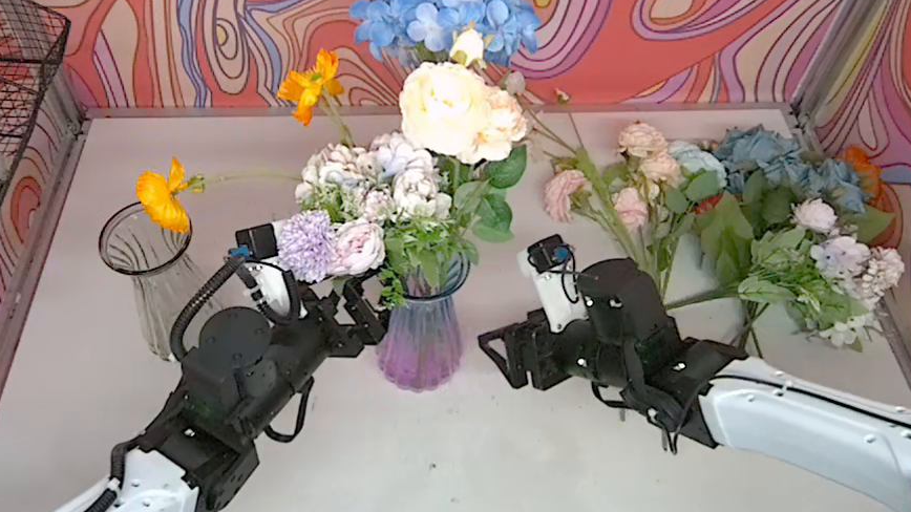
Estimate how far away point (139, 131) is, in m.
1.264
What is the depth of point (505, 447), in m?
0.890
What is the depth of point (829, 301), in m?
0.914
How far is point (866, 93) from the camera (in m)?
1.147
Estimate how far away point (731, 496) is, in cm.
84.2
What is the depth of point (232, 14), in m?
1.143
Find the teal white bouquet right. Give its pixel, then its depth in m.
(787, 228), 0.980 m
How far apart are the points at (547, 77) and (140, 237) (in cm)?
69.6
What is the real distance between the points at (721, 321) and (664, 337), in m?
0.353
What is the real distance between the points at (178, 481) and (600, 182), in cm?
74.5
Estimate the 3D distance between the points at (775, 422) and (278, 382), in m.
0.396
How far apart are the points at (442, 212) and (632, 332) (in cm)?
20.0
